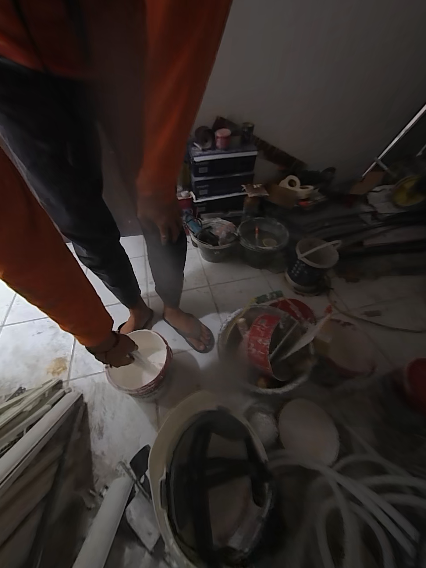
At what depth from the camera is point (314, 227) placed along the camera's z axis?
115.0 cm

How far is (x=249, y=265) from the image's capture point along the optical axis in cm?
113.6

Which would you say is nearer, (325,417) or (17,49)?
(17,49)

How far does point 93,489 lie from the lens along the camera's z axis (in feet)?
1.821

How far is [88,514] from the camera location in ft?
1.639

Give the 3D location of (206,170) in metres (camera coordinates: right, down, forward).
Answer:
(-0.033, -0.594, 1.060)

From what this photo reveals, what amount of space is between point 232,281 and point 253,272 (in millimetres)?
145

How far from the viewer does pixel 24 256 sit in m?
0.251

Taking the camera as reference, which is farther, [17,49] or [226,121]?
[226,121]

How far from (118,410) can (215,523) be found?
43.3cm

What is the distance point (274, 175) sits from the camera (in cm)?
120.0

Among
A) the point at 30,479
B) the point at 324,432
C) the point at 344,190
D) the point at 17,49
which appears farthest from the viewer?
the point at 344,190

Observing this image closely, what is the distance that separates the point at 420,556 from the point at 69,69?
1025 mm

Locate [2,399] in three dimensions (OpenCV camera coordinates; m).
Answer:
(-0.708, 0.390, 0.681)

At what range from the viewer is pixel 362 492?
0.435 m

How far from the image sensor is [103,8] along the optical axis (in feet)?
1.087

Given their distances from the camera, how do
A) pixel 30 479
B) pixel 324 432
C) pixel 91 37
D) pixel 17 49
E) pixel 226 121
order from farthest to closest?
1. pixel 226 121
2. pixel 324 432
3. pixel 30 479
4. pixel 91 37
5. pixel 17 49

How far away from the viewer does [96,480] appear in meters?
0.563

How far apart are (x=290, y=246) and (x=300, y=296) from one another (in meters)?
0.269

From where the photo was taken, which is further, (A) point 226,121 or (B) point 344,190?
(B) point 344,190

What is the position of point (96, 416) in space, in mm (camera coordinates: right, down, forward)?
(-381, 434, 662)

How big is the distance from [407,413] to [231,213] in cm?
113.4

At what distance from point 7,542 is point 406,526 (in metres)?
0.750
